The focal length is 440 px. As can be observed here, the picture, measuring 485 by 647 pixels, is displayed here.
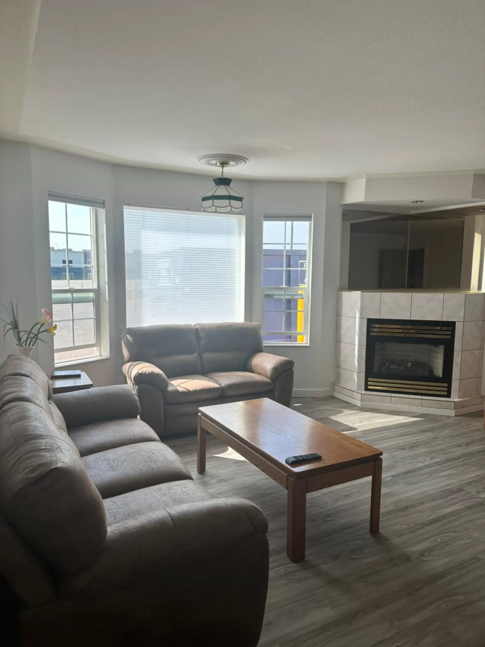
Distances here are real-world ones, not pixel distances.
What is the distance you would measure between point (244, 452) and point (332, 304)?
9.99ft

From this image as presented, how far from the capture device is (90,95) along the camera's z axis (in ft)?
8.70

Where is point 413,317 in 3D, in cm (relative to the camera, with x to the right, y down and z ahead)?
(187, -6, 486)

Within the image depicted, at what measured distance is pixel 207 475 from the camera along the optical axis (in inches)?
126

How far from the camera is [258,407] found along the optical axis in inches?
131

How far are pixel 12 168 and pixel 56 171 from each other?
15.6 inches

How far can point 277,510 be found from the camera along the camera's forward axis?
2754 mm

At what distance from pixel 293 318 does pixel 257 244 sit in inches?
39.1

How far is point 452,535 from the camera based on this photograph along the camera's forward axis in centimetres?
249

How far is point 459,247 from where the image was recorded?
528 centimetres

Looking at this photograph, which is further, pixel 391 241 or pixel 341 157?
pixel 391 241

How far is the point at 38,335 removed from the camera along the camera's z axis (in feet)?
12.2

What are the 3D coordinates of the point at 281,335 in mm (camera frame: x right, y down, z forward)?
(475, 146, 5434)

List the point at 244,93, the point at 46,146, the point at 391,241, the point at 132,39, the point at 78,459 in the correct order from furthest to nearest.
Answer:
1. the point at 391,241
2. the point at 46,146
3. the point at 244,93
4. the point at 132,39
5. the point at 78,459

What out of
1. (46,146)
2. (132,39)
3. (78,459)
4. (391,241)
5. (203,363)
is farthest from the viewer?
(391,241)

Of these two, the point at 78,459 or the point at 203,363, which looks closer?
the point at 78,459

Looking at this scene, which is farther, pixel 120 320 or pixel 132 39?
pixel 120 320

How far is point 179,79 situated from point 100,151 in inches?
74.2

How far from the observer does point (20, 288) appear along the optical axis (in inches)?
150

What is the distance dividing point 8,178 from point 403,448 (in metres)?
3.97

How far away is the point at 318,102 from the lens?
2697 millimetres

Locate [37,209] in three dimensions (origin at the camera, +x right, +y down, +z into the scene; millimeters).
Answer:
(-1778, -990, 3865)

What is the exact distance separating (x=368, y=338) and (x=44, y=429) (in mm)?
4077
